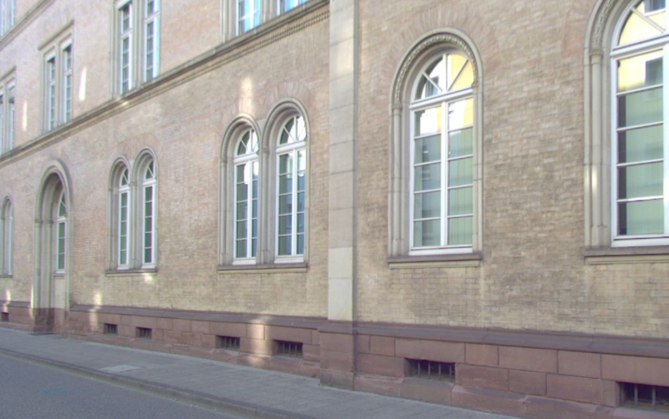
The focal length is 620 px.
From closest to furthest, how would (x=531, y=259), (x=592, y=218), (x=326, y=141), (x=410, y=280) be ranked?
(x=592, y=218) < (x=531, y=259) < (x=410, y=280) < (x=326, y=141)

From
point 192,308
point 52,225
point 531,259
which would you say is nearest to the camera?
point 531,259

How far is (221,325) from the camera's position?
11.8 metres

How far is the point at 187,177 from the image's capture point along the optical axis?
1335cm

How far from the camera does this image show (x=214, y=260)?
1234 cm

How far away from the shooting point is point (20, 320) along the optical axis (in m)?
21.0

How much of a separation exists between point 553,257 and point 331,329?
356cm

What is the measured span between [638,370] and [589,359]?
503 millimetres

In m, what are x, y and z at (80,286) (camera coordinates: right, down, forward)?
(-6.89, 2.07, 17.46)

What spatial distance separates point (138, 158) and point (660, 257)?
12.3 meters

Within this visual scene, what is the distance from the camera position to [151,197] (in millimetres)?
15432

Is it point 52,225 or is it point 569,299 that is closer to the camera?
point 569,299

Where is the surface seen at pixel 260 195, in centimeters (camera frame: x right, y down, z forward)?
(-129, -22, 1126)

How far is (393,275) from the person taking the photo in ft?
27.1

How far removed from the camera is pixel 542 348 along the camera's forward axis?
646 cm

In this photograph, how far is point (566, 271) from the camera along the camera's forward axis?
21.0 ft

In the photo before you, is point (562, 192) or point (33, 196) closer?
point (562, 192)

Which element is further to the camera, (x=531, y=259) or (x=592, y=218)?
(x=531, y=259)

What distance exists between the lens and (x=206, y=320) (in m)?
12.2

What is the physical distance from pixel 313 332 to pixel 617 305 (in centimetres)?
508

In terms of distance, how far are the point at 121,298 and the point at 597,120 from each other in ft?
40.6

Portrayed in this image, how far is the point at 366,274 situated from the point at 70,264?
12.2 metres

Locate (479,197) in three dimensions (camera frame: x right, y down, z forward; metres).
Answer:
(1.93, -0.16, 8.16)
